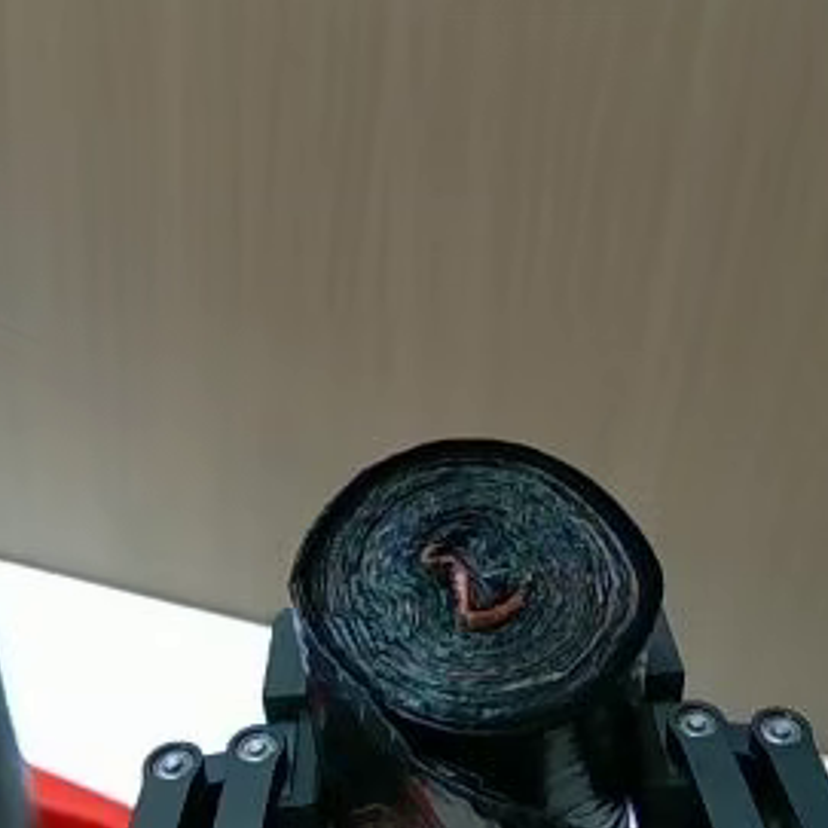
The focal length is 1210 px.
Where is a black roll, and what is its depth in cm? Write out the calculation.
Pixel: (478, 594)
Edge pixels: (311, 679), (640, 662)
Span in pixels = √((640 − 311)² + (679 − 662)²) = 329 px
Actual span ≈ 3.4 cm
Distance = focal length × actual span ÷ span in pixels = 1210 × 3.4 ÷ 329 = 12.5 cm
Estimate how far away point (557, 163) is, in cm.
45.1
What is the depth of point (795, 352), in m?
0.452
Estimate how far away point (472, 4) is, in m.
0.438
